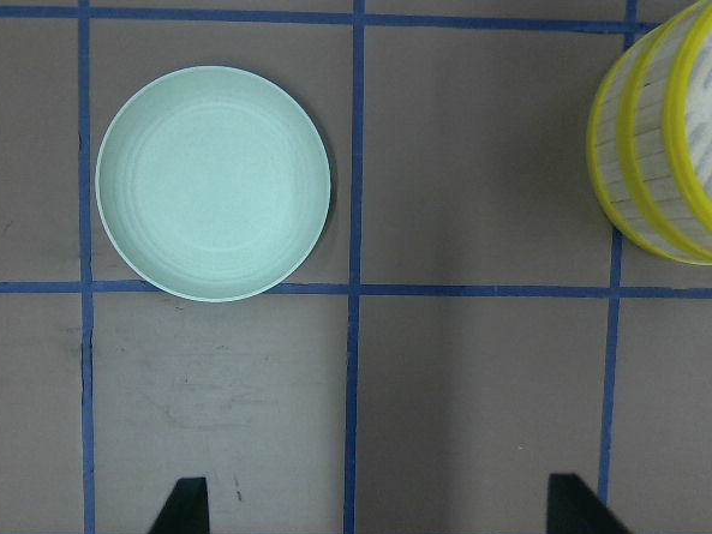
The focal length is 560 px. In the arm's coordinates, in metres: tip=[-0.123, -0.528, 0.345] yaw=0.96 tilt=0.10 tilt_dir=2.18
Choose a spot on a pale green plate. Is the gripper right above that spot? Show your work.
Pale green plate: at (214, 173)
Going straight down, the gripper lands at: (335, 344)
Offset right in the image ≈ -0.105 m
Offset up in the image ≈ 0.156 m
Image right, in the arm's axes = (cos(yaw), sin(yaw)) = (cos(0.96), sin(0.96)) = (0.574, 0.819)
Image up, in the arm's axes = (-sin(yaw), cos(yaw)) = (-0.819, 0.574)
Move = offset right * image right + offset up * image up = -0.105 * (0.574, 0.819) + 0.156 * (-0.819, 0.574) = (-0.188, 0.004) m
New position = tip + move = (-0.123, -0.528) + (-0.188, 0.004) = (-0.311, -0.524) m
Distance to move = sqrt((-0.188)^2 + 0.004^2) = 0.188 m
Lined up (within 0.02 m)? 0.188 >= 0.02, so no
